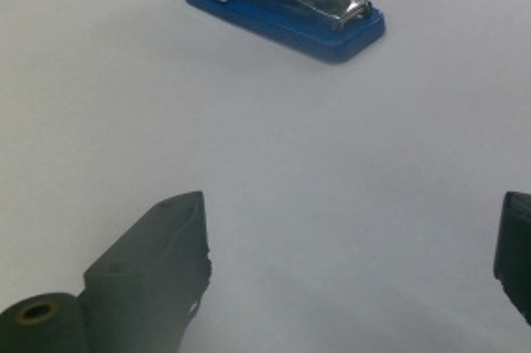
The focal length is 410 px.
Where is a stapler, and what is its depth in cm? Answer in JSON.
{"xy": [288, 2], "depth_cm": 22.8}
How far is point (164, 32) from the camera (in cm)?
24.5
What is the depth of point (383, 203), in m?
0.158
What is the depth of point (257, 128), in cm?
18.8
